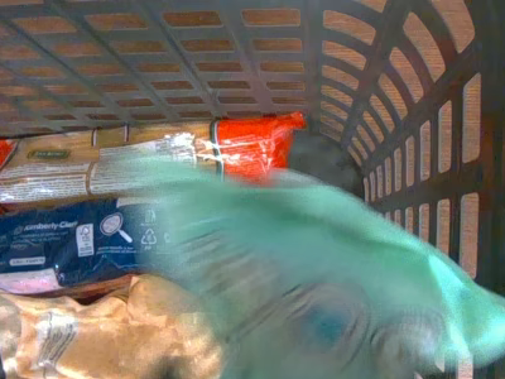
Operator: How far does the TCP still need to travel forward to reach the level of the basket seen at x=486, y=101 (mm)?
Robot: Roughly 46 millimeters
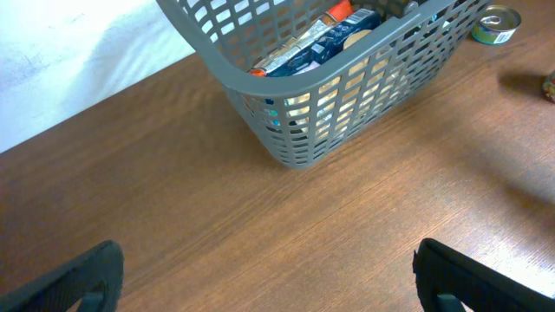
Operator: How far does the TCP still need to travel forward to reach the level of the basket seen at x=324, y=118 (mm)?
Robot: Roughly 244 millimeters
